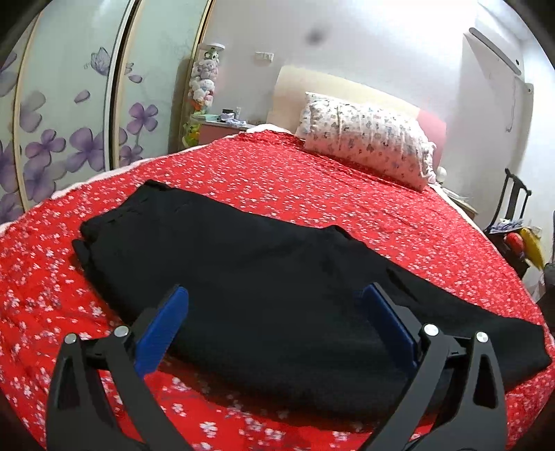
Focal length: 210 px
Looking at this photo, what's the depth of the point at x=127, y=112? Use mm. 1099 mm
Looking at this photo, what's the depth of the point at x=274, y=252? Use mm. 256 mm
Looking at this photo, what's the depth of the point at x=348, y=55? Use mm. 1261 mm
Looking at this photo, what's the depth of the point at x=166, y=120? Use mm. 1546 mm
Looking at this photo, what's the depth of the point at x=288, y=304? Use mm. 194 mm
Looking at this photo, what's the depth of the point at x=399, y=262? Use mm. 337 mm
